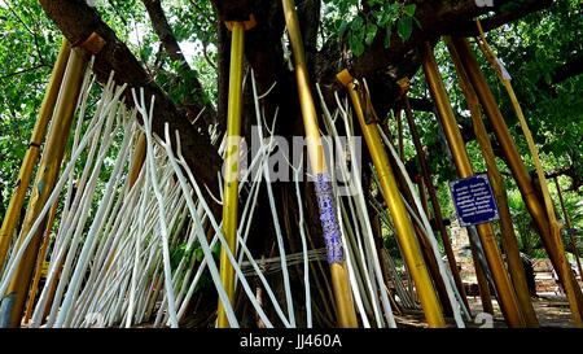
Query: Determine whether the support pole leaning on tree seen at (232, 164) is narrower than 0.3 ft. (yes/no)
Result: No.
Query: What distance is the support pole leaning on tree seen at (232, 164) from the camera at? Roughly is fine.
Result: 16 ft.
